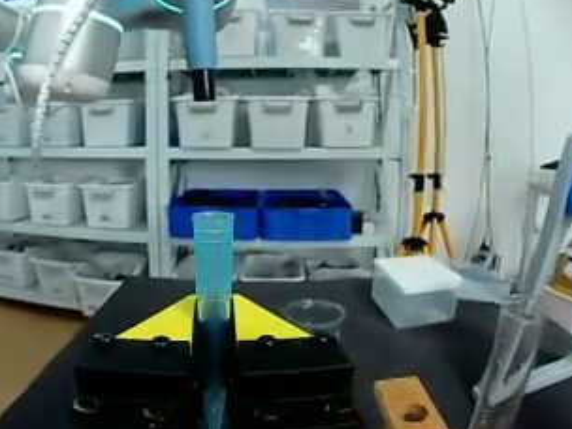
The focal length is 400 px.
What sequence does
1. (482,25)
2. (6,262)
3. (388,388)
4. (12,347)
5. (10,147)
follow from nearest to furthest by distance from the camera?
1. (388,388)
2. (12,347)
3. (10,147)
4. (6,262)
5. (482,25)

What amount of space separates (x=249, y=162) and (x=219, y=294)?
88.72 inches

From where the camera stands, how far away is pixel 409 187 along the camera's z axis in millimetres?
1849

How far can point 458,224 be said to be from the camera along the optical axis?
2.508 meters

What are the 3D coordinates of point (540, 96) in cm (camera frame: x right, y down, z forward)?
(192.9, -75.6, 240.5)

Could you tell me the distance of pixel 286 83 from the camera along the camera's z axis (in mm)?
2115

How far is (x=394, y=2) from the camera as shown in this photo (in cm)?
168.3

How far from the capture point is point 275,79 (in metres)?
2.108

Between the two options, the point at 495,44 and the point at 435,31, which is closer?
the point at 435,31

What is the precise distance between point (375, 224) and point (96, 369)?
2.102m

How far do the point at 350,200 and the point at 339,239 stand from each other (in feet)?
2.102

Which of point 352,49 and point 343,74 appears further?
point 343,74

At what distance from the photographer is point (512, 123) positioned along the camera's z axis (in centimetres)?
241.8

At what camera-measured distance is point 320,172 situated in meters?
2.373

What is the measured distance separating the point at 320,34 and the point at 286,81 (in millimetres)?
424

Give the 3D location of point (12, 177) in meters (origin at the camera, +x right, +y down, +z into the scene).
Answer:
(-1.805, -0.193, 2.182)

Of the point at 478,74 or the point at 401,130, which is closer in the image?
the point at 401,130

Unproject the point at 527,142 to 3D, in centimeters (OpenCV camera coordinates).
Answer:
(177.5, -43.7, 246.0)

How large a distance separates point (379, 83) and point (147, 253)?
1.606 m

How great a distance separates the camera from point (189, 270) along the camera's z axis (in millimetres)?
2067

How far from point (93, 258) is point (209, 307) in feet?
7.114

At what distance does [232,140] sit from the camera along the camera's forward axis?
1755 mm

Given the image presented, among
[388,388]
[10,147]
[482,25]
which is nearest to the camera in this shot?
[388,388]
